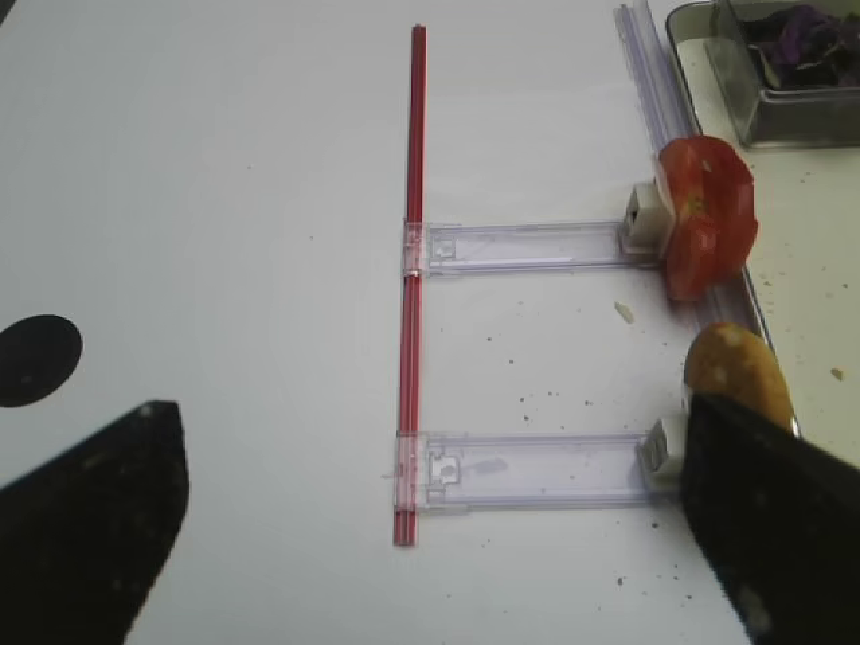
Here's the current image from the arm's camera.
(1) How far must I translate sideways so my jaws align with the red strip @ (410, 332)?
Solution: left by 1.1 cm
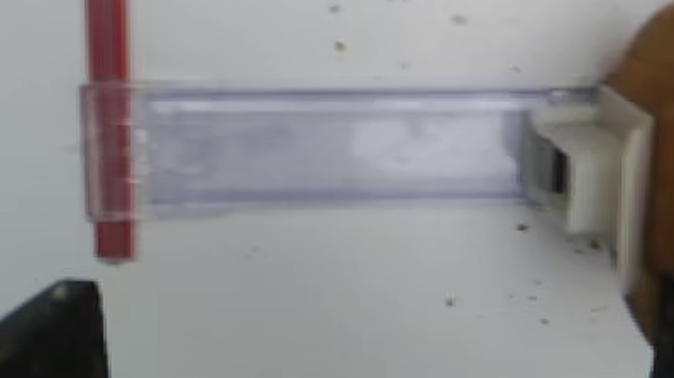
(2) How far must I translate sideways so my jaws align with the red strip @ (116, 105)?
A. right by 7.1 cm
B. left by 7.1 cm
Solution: B. left by 7.1 cm
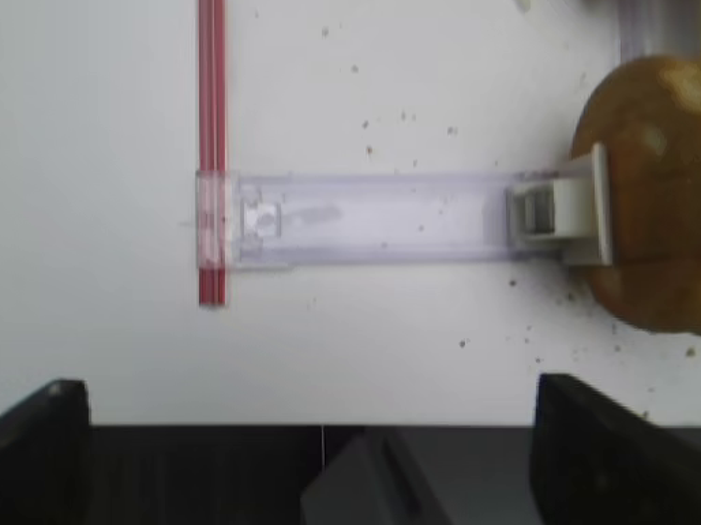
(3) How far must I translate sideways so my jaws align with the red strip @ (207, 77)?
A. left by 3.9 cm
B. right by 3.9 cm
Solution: A. left by 3.9 cm
